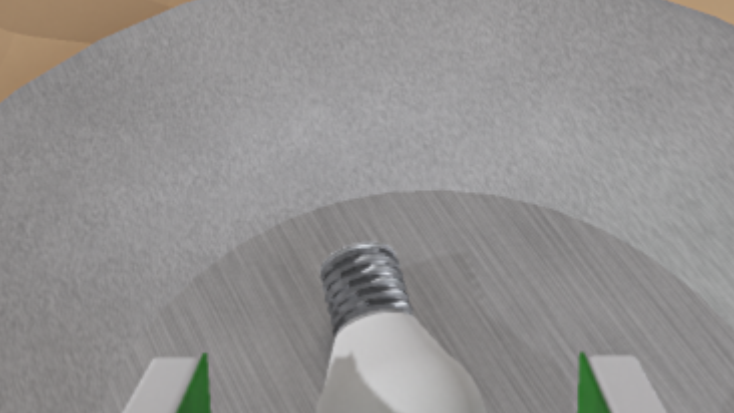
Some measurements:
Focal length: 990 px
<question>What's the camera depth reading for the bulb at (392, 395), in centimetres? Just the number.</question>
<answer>14.4</answer>
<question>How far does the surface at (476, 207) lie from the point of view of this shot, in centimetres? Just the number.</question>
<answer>19.4</answer>
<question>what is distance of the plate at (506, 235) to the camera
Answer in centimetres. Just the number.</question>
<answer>19.0</answer>
